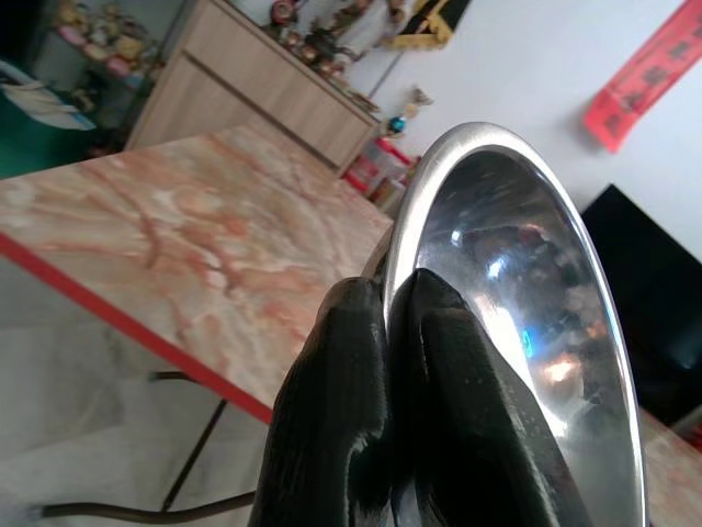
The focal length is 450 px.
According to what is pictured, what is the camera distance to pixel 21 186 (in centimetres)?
35.7

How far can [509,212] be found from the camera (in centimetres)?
18.1

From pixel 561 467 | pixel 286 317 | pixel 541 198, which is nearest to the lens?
pixel 561 467

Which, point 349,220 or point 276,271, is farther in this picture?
point 349,220

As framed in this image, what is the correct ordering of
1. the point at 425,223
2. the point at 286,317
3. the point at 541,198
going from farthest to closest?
the point at 286,317 → the point at 541,198 → the point at 425,223

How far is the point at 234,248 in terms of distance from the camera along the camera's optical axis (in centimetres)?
49.9

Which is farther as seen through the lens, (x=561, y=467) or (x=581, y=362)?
(x=581, y=362)

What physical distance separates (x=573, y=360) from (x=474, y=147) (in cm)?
12.6

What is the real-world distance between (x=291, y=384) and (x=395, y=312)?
2.9 centimetres

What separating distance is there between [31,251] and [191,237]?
0.518 feet

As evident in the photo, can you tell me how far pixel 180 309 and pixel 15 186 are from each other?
0.529 feet

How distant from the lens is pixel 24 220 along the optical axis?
332 millimetres

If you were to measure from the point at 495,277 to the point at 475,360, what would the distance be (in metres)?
0.136

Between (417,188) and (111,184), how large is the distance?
1.402 feet

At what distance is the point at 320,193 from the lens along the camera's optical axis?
2.889 feet

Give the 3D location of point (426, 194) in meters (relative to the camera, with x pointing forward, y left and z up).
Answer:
(0.103, -0.016, 0.017)

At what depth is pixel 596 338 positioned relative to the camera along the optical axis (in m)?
0.201

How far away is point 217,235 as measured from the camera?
1.639ft

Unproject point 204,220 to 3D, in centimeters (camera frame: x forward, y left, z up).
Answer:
(50.8, 17.2, 5.3)

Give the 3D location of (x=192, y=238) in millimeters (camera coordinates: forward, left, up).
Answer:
(460, 168, 29)

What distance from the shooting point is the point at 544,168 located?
0.170 meters

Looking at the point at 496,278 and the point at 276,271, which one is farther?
the point at 276,271

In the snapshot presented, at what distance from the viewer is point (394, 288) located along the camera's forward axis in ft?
0.292
